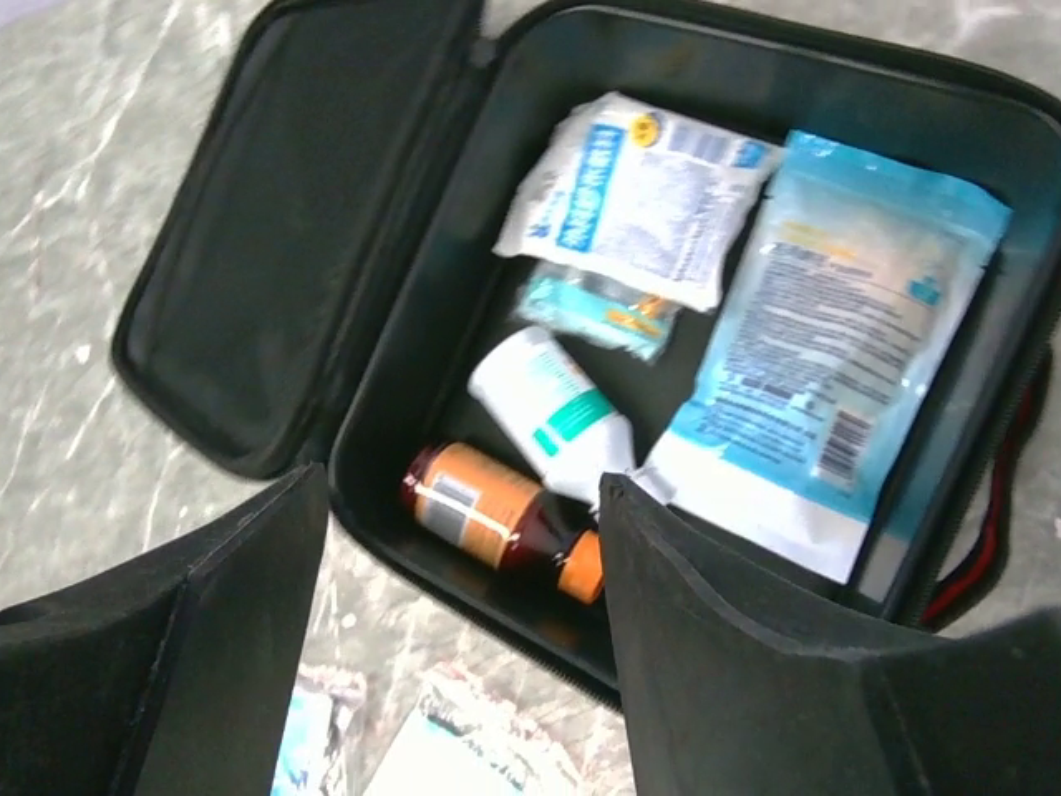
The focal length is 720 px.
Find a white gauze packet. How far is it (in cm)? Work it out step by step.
Location: (640, 189)
Edges: (535, 167), (738, 234)
Size in pixels = √((738 - 535)² + (234 - 167)²) = 214 px
True size ≈ 10.2 cm
Distance from the camera = focal length × true size / size in pixels = 720 × 10.2 / 214 = 34.3 cm
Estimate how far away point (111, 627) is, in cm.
6.8
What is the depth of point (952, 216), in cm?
29.8
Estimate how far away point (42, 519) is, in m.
0.469
